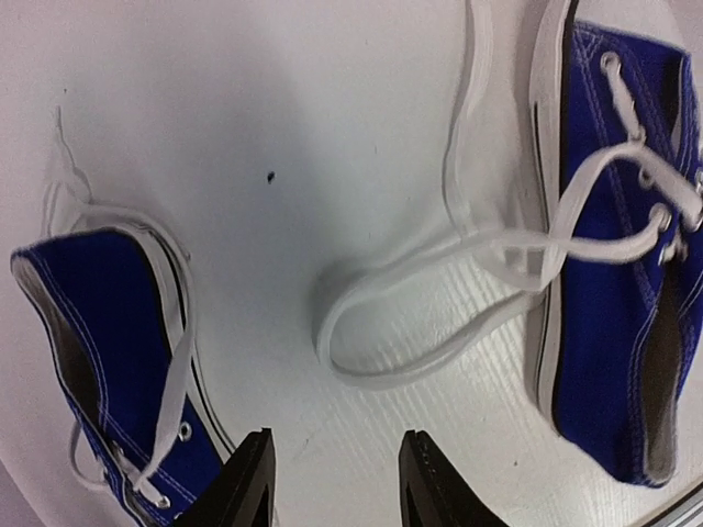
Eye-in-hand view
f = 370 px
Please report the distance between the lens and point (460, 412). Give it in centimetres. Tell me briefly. Close to 17.8 centimetres.
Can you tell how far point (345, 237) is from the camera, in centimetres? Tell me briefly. Around 17.5 centimetres.
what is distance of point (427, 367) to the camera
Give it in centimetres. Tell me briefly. 17.7 centimetres from the camera.
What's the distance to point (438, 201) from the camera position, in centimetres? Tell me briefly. Close to 16.9 centimetres.
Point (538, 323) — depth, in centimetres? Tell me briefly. 16.9 centimetres, roughly.
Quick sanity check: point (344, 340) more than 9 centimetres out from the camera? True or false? true
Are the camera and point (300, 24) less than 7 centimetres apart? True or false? false
